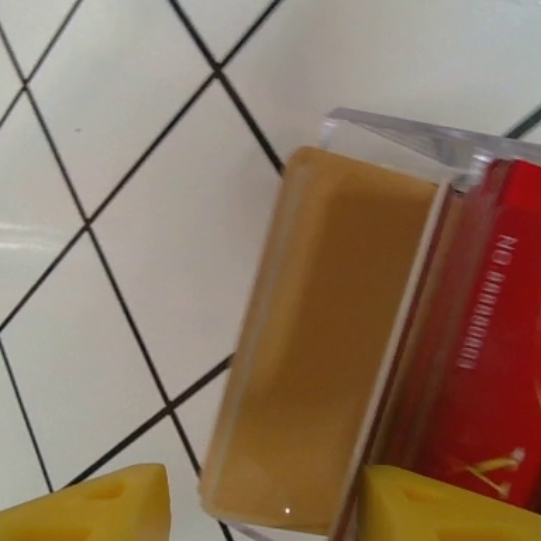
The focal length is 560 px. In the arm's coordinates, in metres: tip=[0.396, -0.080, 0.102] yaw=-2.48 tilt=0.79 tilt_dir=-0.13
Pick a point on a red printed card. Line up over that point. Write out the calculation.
Red printed card: pixel (512, 357)
Going straight down, the gripper lands at: (351, 454)
Error right in the picture: about 0.032 m
Error up in the picture: about 0.021 m
Picture right, in the arm's axes = (cos(yaw), sin(yaw)) = (cos(-2.48), sin(-2.48)) = (-0.789, -0.614)
Picture up, in the arm's axes = (-sin(yaw), cos(yaw)) = (0.614, -0.789)
Move = error right * picture right + error up * picture up = 0.032 * (-0.789, -0.614) + 0.021 * (0.614, -0.789) = (-0.012, -0.036) m
Goal = tip + move = (0.396, -0.080) + (-0.012, -0.036) = (0.384, -0.116) m
Distance to move = sqrt((-0.012)^2 + (-0.036)^2) = 0.038 m
Lined up already (within 0.02 m)? 0.038 >= 0.02, so no
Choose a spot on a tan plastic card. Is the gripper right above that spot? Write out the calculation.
Tan plastic card: pixel (314, 327)
Going straight down, the gripper lands at: (351, 454)
Error right in the picture: about -0.006 m
Error up in the picture: about 0.027 m
Picture right, in the arm's axes = (cos(yaw), sin(yaw)) = (cos(-2.48), sin(-2.48)) = (-0.789, -0.614)
Picture up, in the arm's axes = (-sin(yaw), cos(yaw)) = (0.614, -0.789)
Move = error right * picture right + error up * picture up = -0.006 * (-0.789, -0.614) + 0.027 * (0.614, -0.789) = (0.021, -0.018) m
Goal = tip + move = (0.396, -0.080) + (0.021, -0.018) = (0.417, -0.098) m
Distance to move = sqrt(0.021^2 + (-0.018)^2) = 0.028 m
Lined up (within 0.02 m)? 0.028 >= 0.02, so no
